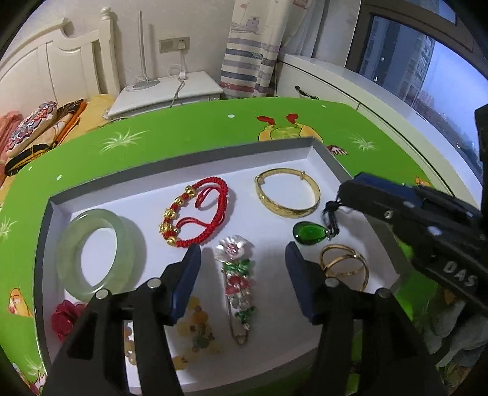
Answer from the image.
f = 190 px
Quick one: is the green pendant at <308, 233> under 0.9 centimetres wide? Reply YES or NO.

NO

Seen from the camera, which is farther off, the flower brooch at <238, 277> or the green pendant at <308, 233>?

Given the flower brooch at <238, 277> and the green pendant at <308, 233>, the farther one from the lens is the green pendant.

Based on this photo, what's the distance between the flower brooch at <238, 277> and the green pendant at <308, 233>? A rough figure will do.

A straight line from the flower brooch at <238, 277> to the green pendant at <308, 233> would be 0.07 metres long.

